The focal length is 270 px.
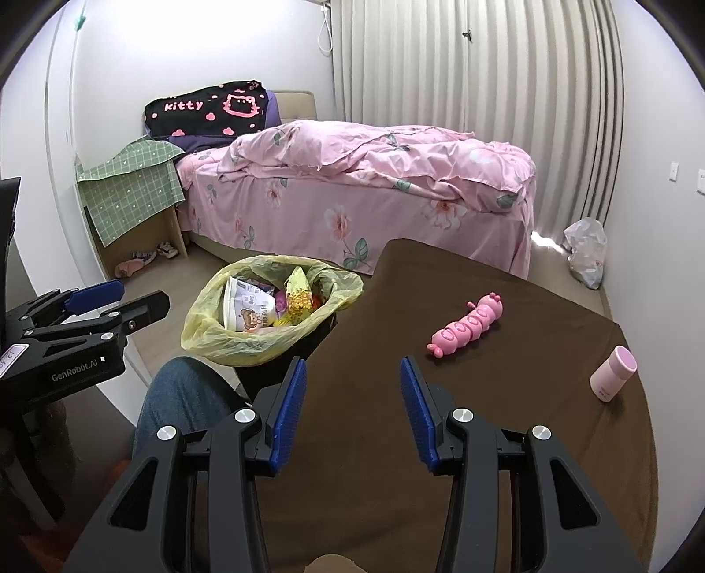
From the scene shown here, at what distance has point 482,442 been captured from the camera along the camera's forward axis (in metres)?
0.063

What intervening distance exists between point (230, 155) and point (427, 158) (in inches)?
33.44

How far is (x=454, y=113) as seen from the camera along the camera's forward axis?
181.0 centimetres

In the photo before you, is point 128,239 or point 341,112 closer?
point 128,239

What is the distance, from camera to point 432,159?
55.4cm

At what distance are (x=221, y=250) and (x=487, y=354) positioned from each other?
141.5cm

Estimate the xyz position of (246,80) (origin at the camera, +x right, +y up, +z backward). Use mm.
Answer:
(-881, 1782, -1596)

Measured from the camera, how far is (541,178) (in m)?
1.631

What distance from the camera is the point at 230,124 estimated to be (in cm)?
155.9

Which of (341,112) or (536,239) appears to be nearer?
(536,239)

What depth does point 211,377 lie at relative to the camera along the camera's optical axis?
13.85 inches

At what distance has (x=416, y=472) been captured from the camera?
192mm

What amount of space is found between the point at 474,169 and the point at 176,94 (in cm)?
205.4

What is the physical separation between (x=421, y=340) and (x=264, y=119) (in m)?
2.198

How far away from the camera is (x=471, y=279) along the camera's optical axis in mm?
441

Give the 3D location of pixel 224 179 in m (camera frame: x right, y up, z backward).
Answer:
(-0.571, 0.519, -1.034)

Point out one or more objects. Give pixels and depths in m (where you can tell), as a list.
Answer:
- pink caterpillar toy (467, 326): 0.311 m
- pink bottle (614, 373)
- brown tabletop (514, 389): 0.263 m

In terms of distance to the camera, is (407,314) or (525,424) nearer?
(525,424)
